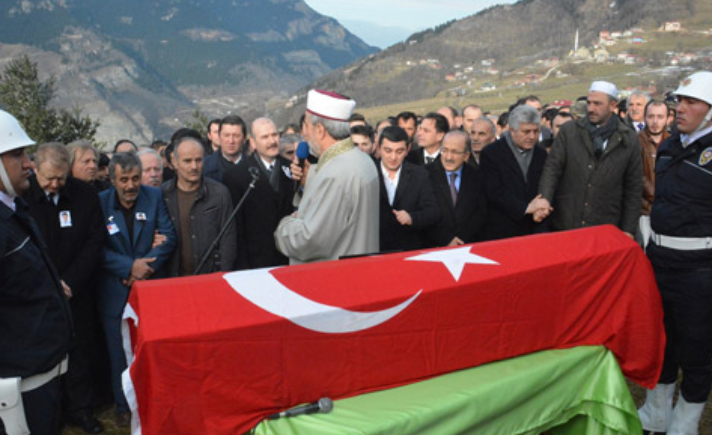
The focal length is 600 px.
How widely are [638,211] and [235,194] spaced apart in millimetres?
3486

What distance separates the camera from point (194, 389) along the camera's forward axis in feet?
8.75

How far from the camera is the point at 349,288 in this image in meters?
3.12

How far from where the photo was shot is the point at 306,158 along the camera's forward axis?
4425 millimetres

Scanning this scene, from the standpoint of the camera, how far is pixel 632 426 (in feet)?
11.7

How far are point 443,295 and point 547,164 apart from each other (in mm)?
2550

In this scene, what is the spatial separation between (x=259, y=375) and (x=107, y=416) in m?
2.68

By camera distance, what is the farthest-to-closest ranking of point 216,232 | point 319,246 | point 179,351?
point 216,232
point 319,246
point 179,351

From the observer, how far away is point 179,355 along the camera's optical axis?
2613mm

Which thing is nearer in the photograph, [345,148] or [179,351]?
[179,351]

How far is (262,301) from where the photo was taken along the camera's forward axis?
9.55 feet

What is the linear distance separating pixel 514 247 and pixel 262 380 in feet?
5.88

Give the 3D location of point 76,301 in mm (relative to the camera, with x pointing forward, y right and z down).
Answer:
(4603, -2216, 667)

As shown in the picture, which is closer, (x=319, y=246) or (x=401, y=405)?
(x=401, y=405)

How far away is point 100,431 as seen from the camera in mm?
4501

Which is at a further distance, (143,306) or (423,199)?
(423,199)

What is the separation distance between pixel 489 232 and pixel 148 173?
3177 mm

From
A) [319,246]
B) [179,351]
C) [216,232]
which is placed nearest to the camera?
[179,351]

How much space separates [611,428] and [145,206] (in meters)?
3.53

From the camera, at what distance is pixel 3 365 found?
2678mm

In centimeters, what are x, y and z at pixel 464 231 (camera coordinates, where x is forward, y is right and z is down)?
(538, 96, 12)

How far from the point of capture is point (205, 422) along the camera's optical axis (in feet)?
8.87

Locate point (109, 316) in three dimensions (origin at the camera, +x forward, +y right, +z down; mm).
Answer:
(4706, -1991, 802)
